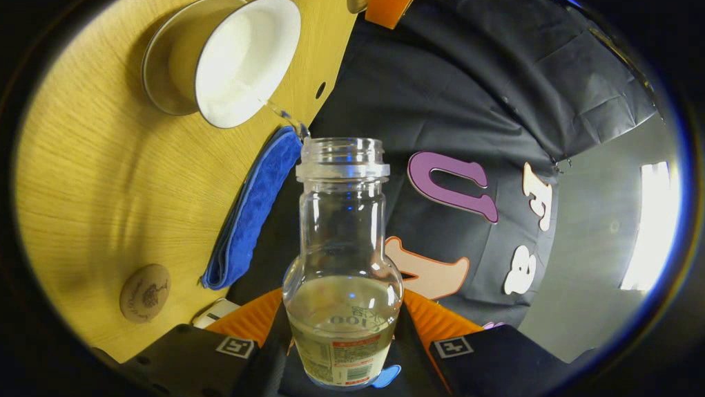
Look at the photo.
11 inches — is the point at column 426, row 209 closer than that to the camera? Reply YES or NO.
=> NO
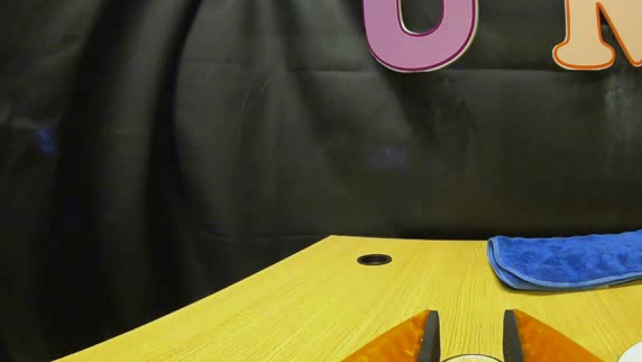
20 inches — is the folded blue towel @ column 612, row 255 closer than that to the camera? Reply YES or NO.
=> YES
